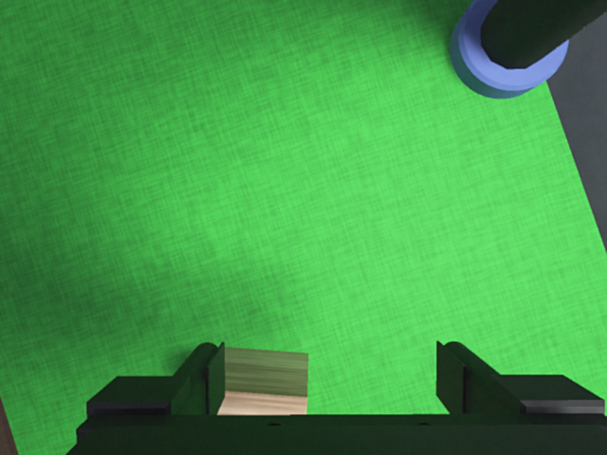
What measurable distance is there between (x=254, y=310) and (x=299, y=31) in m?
0.25

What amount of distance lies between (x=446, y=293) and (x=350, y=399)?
127mm

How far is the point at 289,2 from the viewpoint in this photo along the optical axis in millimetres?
285

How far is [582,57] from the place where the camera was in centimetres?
43.4

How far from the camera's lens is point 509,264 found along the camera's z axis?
277 mm

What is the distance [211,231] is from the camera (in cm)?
28.5

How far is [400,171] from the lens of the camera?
11.05 inches

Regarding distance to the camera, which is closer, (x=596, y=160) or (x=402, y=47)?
(x=402, y=47)

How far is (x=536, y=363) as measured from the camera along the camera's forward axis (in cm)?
27.6

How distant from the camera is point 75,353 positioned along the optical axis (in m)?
0.29

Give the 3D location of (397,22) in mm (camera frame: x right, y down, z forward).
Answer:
(84, -183, 282)

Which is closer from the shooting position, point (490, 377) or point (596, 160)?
point (490, 377)

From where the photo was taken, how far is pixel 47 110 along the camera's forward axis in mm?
291

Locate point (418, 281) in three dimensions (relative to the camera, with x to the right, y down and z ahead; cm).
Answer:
(10.2, 4.7, 27.9)

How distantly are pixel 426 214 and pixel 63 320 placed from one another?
34.3 centimetres

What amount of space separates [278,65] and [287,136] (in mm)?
64

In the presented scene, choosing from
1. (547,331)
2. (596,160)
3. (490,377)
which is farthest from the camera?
(596,160)

